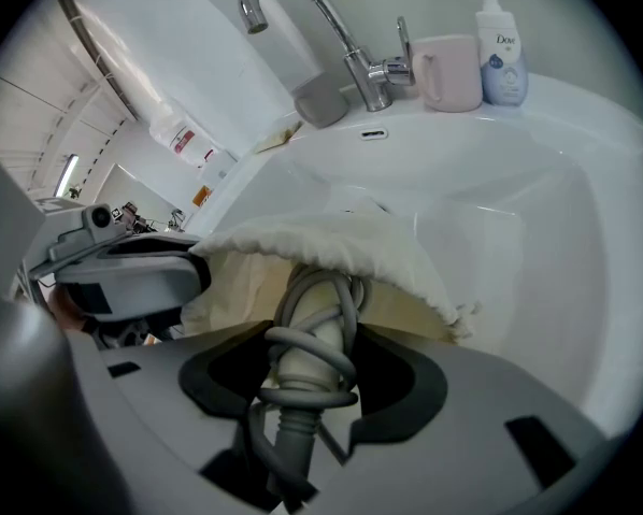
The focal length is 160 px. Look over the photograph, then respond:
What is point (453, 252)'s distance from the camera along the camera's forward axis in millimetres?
200

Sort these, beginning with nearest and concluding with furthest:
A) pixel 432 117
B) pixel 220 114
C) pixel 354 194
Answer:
1. pixel 432 117
2. pixel 354 194
3. pixel 220 114

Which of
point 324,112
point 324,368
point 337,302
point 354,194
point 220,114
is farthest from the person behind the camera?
point 220,114

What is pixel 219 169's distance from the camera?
1013mm

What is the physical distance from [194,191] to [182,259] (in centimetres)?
402.7

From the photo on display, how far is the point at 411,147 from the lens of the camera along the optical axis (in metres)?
0.20

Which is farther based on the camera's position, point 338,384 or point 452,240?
point 452,240

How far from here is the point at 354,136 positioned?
0.25 m

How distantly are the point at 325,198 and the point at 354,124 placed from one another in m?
0.19

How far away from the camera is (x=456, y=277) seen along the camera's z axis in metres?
0.19

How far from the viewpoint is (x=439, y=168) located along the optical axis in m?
0.20

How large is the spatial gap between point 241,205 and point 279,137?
0.23 metres

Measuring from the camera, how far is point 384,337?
69 mm

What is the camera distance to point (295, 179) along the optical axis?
443 millimetres

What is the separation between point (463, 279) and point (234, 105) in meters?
0.87

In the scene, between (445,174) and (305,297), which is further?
(445,174)

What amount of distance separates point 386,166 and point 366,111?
0.364ft

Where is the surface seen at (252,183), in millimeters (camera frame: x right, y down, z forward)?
(-188, -200, 391)

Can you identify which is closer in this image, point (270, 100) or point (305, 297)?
point (305, 297)

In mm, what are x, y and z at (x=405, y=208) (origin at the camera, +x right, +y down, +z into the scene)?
(154, -88, 269)

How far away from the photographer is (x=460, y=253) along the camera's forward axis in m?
0.19

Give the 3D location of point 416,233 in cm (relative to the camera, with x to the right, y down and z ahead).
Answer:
(15.6, -3.7, 24.4)

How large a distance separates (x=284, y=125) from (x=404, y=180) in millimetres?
406
